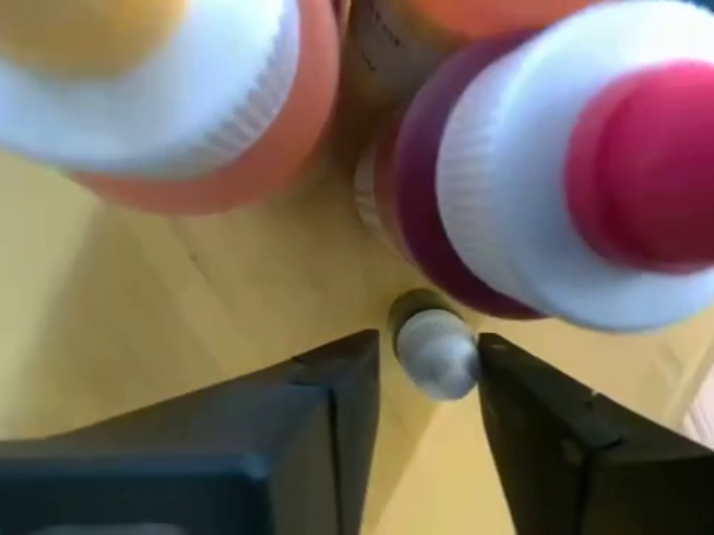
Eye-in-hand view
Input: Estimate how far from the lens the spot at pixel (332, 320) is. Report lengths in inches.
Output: roughly 5.5 in
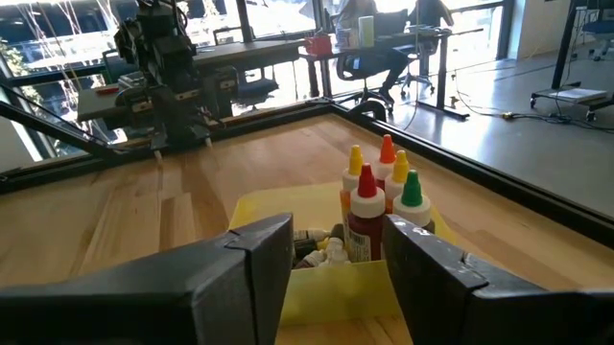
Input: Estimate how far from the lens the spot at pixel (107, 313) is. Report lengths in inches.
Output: roughly 1.4 in
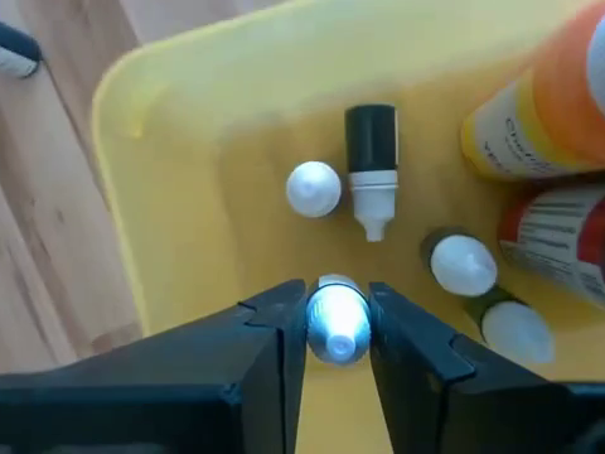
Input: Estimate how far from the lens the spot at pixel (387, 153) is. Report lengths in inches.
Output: roughly 5.7 in
